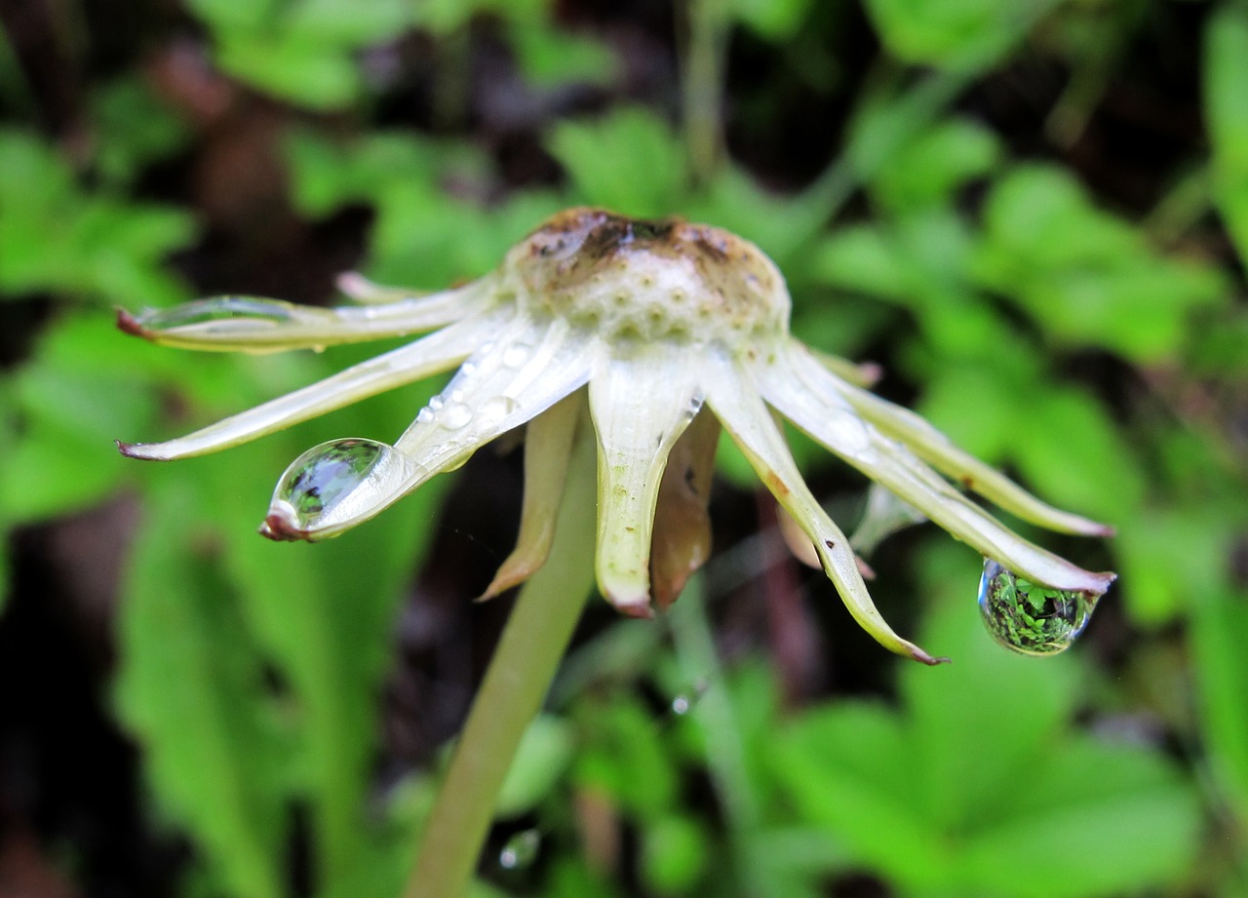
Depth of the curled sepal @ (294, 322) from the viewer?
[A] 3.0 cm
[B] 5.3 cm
[B]
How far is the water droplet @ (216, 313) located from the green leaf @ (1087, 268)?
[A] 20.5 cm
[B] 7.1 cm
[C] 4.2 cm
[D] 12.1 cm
[B]
